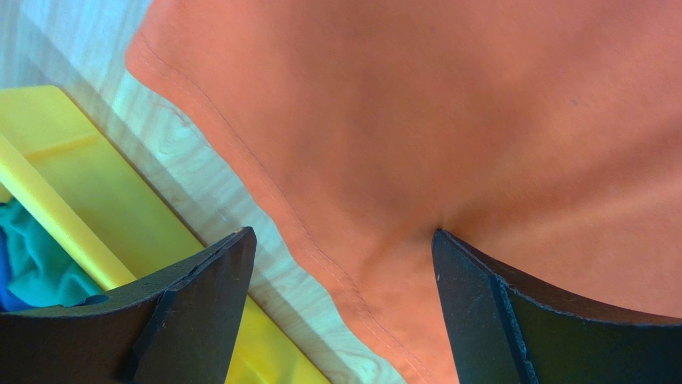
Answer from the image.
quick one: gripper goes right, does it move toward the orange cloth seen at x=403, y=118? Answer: Yep
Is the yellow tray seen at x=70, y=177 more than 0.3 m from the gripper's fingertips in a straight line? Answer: Nope
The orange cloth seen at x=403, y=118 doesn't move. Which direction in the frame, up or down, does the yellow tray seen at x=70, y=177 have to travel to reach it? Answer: Up
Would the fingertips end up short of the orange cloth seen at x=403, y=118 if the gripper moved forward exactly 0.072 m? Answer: Nope
